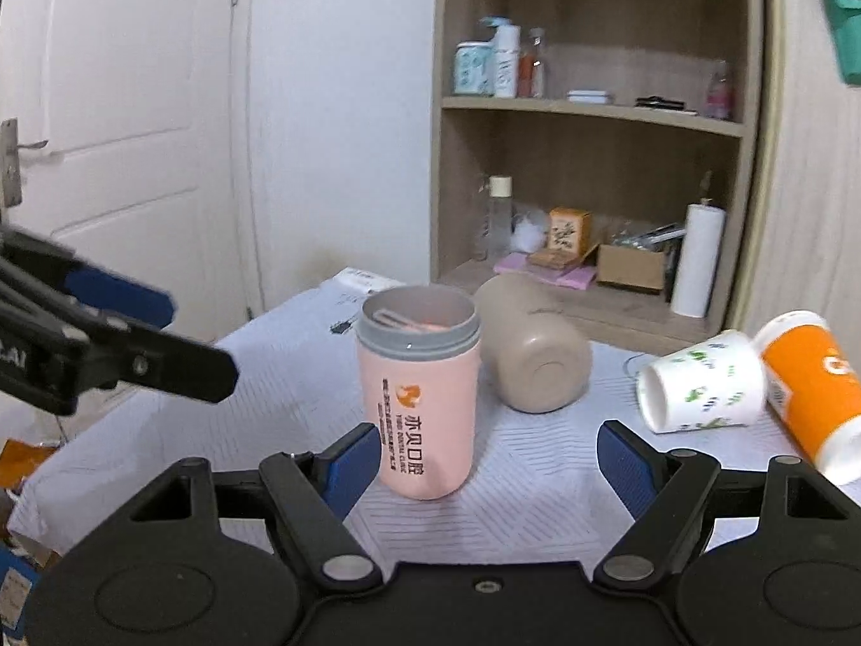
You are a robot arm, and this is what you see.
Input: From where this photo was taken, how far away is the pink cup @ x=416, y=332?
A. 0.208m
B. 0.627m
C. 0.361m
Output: A
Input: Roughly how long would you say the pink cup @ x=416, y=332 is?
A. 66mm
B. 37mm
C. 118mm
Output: C
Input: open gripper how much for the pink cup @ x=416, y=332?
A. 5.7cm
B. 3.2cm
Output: A
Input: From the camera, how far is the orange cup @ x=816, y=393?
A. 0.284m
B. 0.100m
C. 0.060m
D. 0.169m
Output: A
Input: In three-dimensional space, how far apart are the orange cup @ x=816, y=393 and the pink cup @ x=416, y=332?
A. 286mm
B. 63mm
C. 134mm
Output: A
